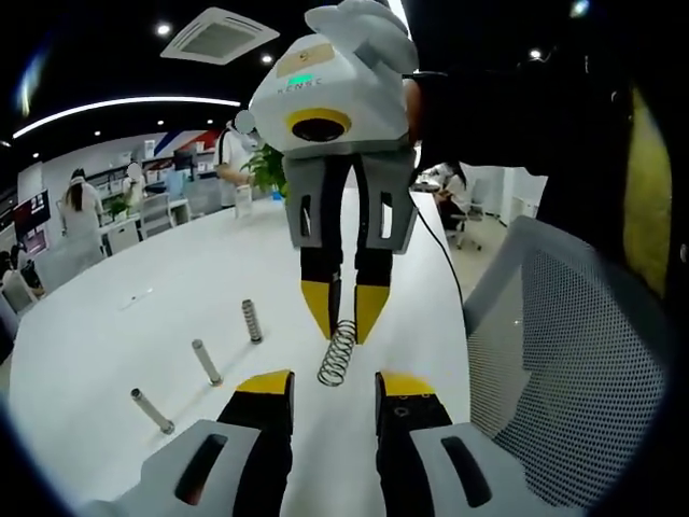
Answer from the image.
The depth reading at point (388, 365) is 8.8 inches.
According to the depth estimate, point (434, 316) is 11.6 inches from the camera.
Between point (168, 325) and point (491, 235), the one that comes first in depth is point (168, 325).
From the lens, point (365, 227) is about 5.4 inches away.
